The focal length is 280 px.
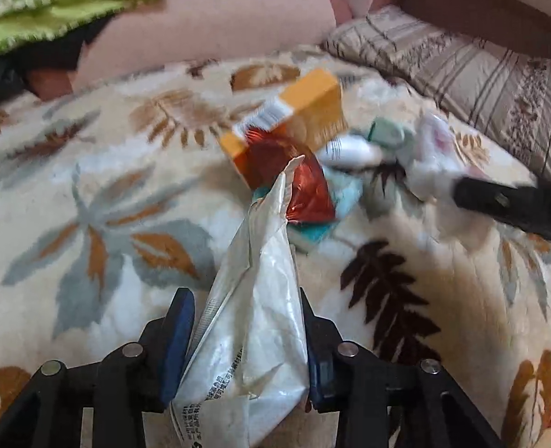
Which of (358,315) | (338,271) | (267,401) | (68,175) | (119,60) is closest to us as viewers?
(267,401)

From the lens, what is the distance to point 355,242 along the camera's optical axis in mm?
194

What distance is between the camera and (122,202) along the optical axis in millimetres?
189

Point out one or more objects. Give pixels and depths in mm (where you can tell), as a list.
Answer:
- leaf-patterned blanket (58, 210): 171 mm
- crumpled white plastic bag (260, 298): 90 mm
- red wrapper (299, 178)
- teal packet (348, 197): 200 mm
- orange box (288, 118): 187 mm

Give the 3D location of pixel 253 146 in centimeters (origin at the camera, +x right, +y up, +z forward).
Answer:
(-1.4, 5.0, 17.9)

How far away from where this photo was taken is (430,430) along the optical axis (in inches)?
1.86

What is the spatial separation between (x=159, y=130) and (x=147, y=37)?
0.301 metres

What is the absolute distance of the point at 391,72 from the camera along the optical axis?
0.483 meters

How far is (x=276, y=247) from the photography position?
0.096 m

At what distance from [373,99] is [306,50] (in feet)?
0.956

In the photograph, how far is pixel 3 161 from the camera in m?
0.208

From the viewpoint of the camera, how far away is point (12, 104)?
294mm

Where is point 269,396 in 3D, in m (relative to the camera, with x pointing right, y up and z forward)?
(0.000, -0.050, 0.072)

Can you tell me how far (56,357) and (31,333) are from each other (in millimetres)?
25

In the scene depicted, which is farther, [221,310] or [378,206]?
[378,206]

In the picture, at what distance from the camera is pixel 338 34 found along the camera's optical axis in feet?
1.776

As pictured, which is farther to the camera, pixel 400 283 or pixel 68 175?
pixel 68 175

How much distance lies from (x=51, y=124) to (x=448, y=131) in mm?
433
